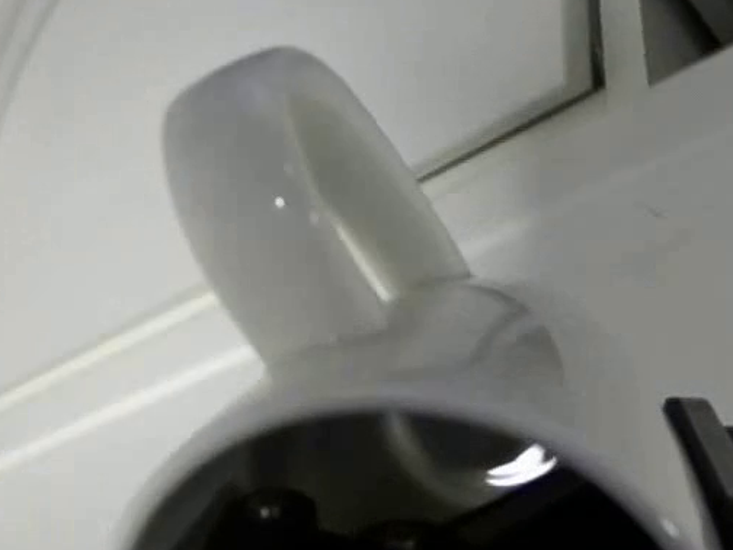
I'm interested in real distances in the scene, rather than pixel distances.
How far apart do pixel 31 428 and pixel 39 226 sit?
19.6 centimetres

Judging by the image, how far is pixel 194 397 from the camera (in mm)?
448

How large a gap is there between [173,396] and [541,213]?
7.88 inches

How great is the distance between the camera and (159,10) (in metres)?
0.709

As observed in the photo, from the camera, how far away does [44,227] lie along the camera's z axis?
66.2 centimetres

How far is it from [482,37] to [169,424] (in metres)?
0.224

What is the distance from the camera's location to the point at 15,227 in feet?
2.300

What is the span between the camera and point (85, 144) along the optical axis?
685 mm

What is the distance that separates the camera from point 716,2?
16.07 inches

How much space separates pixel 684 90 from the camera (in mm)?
310

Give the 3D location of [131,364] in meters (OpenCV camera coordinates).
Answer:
(-0.108, 0.042, 0.473)

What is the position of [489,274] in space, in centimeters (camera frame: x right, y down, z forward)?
(4.4, 0.0, 35.4)

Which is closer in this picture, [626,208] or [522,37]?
[626,208]

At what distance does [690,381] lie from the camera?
402 mm

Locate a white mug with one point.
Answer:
(412, 331)

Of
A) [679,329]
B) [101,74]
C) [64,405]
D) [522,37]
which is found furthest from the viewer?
[101,74]

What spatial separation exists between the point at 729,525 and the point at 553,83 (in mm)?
272

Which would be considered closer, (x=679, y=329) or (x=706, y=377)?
(x=679, y=329)
